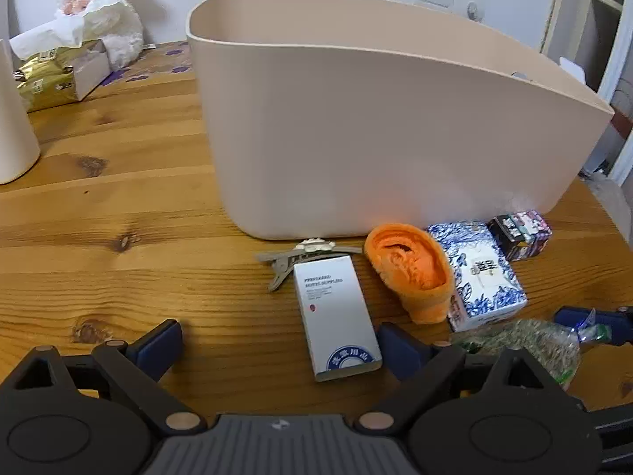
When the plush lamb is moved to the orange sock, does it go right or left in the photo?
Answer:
right
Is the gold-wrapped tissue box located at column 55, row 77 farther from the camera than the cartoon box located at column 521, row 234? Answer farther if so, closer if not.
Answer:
farther
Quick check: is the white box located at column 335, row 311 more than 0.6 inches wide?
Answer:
yes
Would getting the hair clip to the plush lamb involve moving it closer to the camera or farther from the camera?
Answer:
farther
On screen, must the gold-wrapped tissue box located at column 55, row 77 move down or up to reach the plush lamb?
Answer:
up
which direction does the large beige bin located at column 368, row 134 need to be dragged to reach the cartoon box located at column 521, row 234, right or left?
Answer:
right
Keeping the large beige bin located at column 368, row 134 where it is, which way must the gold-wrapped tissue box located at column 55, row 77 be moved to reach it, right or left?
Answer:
right
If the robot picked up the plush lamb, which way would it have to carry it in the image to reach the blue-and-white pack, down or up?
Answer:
down
